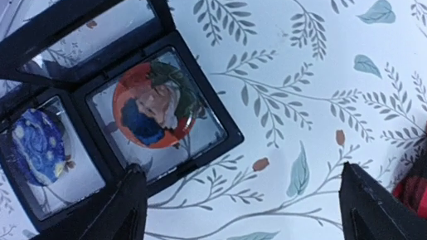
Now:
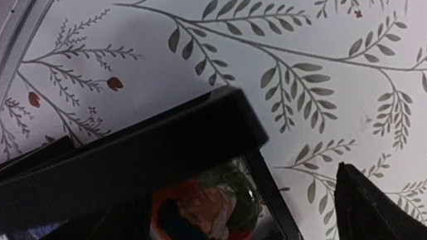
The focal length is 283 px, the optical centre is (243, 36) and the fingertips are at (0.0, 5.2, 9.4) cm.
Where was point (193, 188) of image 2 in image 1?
[147, 87]
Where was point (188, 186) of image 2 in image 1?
[144, 86]
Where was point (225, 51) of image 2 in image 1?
out of view
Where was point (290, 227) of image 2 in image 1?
[228, 123]
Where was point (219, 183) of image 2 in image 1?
[166, 81]
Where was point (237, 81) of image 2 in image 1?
[176, 11]
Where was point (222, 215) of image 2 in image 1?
[171, 106]
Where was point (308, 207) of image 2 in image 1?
[245, 109]
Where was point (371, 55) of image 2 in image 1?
out of view
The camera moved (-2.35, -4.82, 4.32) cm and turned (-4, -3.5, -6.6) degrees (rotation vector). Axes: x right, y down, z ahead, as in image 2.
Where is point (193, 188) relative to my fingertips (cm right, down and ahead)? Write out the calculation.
Match in image 1: (147, 87)
Lens distortion: too large to triangulate
Depth by eye ≈ 9.7 cm
Right of the camera ≈ -1.9 cm
Down from the camera ≈ 5.8 cm
Offset = (right, down, depth) − fingertips = (-1.9, 5.8, 9.7) − (0.0, 5.2, 9.4) = (-1.9, 0.6, 0.3) cm
If I closed now, would that point be between the fingertips? yes
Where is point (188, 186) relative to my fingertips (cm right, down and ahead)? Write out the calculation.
Match in image 1: (144, 86)
Lens distortion: too large to triangulate
Depth by eye ≈ 9.7 cm
Right of the camera ≈ -2.1 cm
Down from the camera ≈ 5.7 cm
Offset = (right, down, depth) − fingertips = (-2.1, 5.7, 9.7) − (0.0, 5.2, 9.4) = (-2.1, 0.5, 0.3) cm
If I closed now, would that point be between the fingertips? maybe
